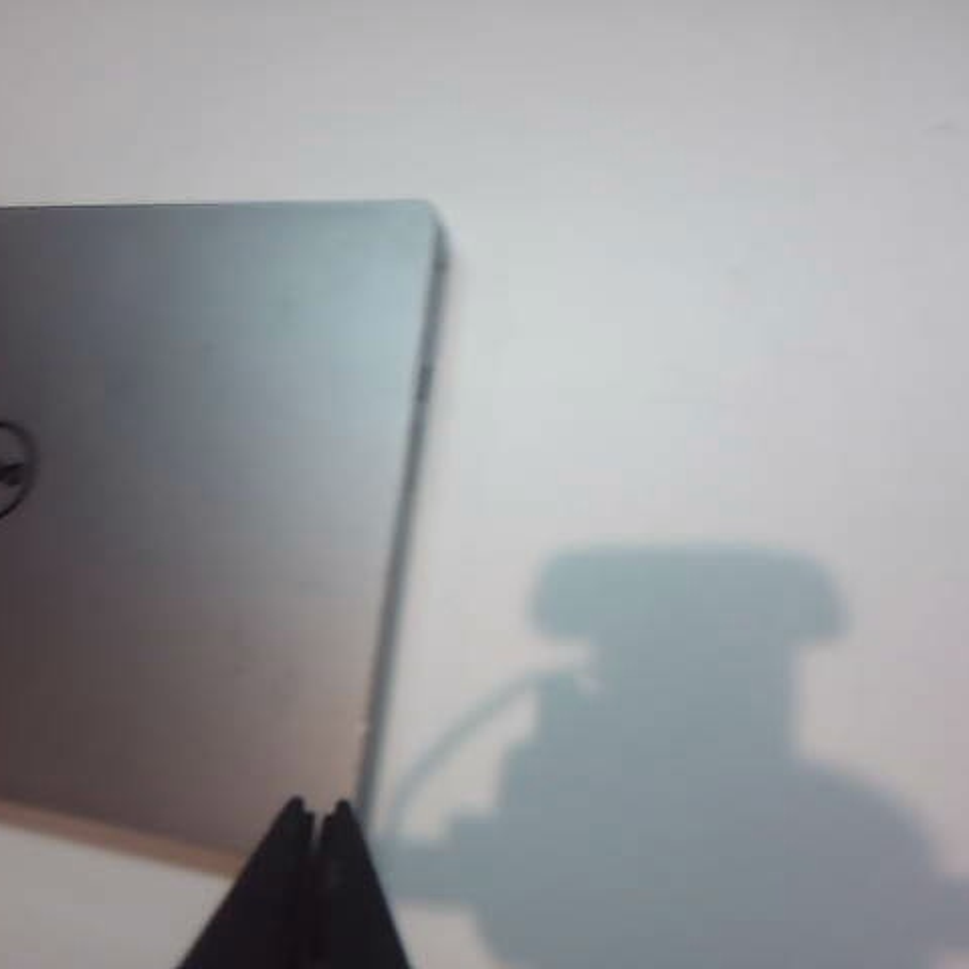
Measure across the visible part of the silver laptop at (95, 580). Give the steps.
True span ~ 22.7 cm
Edge pixels: (95, 208), (95, 818)
Apparent span = 818 - 208 = 610 px
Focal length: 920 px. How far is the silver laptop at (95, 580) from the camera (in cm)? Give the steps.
Distance = focal length * true span / apparent span = 920 * 22.7 / 610 = 34.2 cm
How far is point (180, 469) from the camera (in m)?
0.323
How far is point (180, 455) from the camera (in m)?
0.325
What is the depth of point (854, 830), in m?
0.255
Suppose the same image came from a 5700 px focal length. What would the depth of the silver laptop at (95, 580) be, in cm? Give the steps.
Distance = focal length * true span / apparent span = 5700 * 22.7 / 610 = 212.1 cm
